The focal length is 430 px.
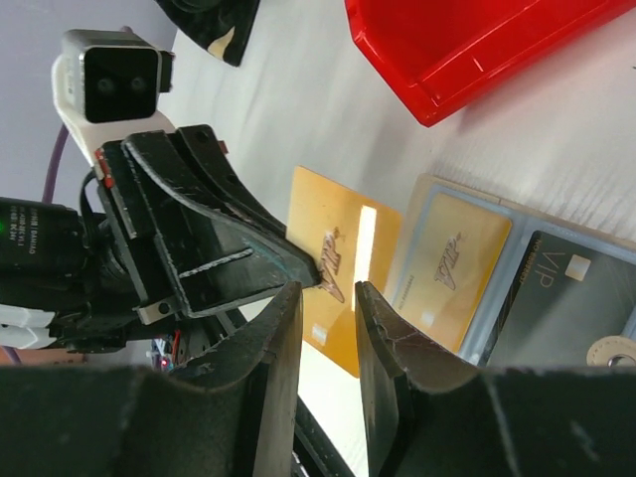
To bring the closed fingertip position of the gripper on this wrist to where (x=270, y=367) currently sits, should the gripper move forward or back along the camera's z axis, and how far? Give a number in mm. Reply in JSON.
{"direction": "back", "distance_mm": 73}

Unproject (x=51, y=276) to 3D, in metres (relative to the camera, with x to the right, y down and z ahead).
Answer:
(-0.165, 0.024, 0.269)

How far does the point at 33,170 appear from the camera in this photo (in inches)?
25.70

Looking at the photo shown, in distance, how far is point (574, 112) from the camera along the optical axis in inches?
8.58

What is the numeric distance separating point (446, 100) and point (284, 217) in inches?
7.76

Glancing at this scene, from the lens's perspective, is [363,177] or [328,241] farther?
[363,177]

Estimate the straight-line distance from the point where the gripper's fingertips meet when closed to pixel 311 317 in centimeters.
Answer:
5.4

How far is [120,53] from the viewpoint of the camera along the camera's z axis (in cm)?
22.2

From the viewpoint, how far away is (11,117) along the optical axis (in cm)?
60.4

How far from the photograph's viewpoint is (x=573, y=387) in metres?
0.032

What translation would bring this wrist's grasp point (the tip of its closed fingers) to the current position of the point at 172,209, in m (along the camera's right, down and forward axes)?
(-0.080, -0.033, 0.079)

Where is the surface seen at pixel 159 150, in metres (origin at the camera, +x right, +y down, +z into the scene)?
(-0.081, -0.045, 0.224)

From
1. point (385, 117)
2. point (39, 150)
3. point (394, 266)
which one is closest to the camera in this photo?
point (394, 266)

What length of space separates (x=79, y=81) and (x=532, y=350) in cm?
26.6

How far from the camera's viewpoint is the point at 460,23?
0.271m

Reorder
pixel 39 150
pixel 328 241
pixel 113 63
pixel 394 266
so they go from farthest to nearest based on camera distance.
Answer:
pixel 39 150 → pixel 394 266 → pixel 113 63 → pixel 328 241

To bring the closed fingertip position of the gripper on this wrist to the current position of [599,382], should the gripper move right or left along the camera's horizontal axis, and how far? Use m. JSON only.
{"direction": "right", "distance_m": 0.019}

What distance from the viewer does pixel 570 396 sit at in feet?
0.105

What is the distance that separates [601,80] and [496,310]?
0.129 m

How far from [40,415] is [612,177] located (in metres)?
0.239

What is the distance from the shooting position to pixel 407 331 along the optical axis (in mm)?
97

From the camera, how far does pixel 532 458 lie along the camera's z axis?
3.0 centimetres

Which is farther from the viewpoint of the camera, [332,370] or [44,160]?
[44,160]

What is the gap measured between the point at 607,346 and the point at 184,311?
19.8 cm

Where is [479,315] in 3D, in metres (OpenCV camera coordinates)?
(0.092, 0.044, 0.240)

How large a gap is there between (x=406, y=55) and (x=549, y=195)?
111 mm

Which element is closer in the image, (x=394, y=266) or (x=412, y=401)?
(x=412, y=401)
